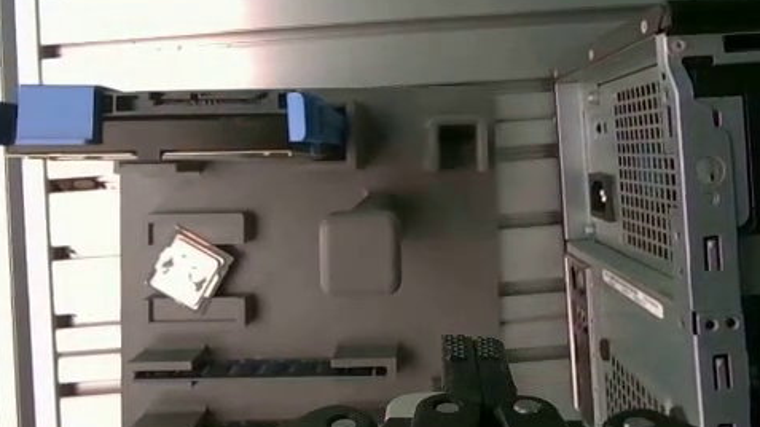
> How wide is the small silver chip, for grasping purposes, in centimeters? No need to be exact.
That'd be about 4cm.
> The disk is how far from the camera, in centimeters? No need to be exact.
I'd say 22cm.
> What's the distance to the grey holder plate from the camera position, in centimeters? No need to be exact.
37cm.
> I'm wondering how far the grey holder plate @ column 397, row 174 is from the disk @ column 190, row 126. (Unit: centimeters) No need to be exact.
Estimated: 17cm.
